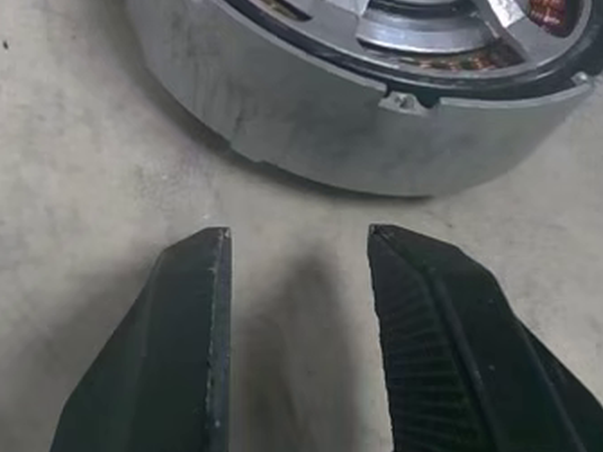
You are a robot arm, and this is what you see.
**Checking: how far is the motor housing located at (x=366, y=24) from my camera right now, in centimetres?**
Approximately 10.6 centimetres

